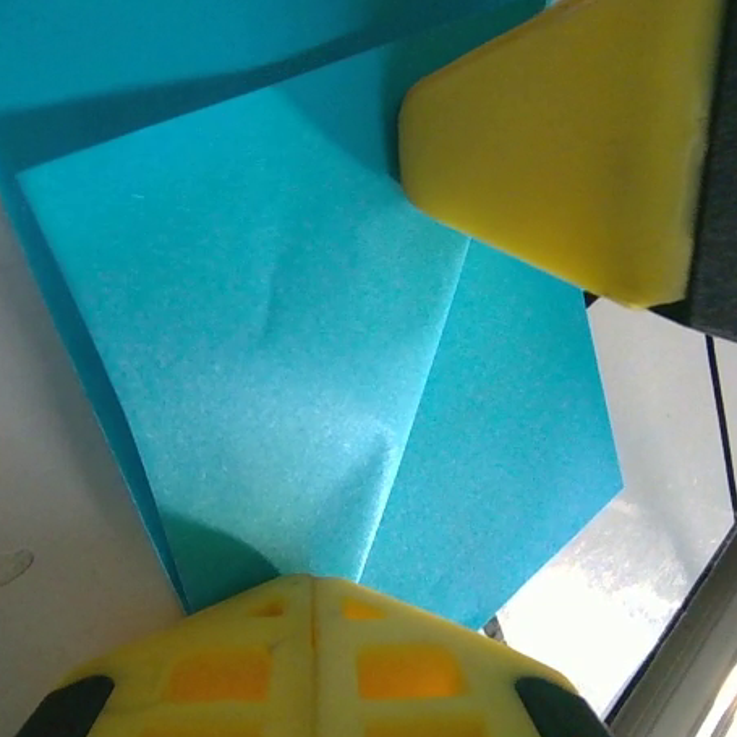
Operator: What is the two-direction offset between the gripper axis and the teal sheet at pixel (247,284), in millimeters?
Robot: Left: 8 millimetres; up: 46 millimetres
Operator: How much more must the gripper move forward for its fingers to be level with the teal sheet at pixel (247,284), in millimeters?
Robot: Roughly 10 millimetres
